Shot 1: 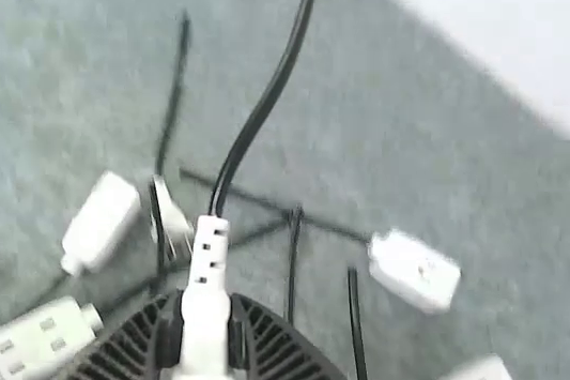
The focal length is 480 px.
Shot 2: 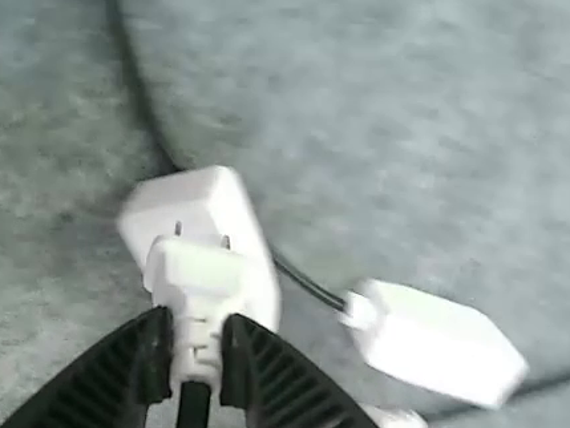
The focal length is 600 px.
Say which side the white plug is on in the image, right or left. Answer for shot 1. right
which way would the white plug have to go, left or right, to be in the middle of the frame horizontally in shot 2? left
